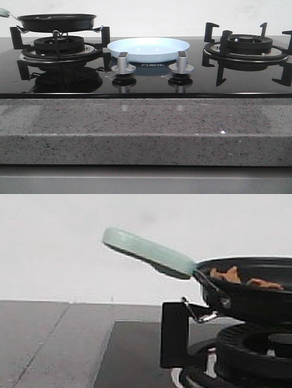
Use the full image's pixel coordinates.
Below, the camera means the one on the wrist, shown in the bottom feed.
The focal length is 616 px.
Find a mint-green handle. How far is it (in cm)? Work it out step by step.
Location: (146, 252)
Edge pixels: (104, 231), (193, 273)
Size in the image = √((193 - 104)² + (273 - 231)²) = 98 px
True size ≈ 6.3 cm
Distance from the camera = focal length × true size / size in the image = 616 × 6.3 / 98 = 39.6 cm
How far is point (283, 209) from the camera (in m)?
0.710
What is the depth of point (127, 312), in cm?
70.6
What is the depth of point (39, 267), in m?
0.723
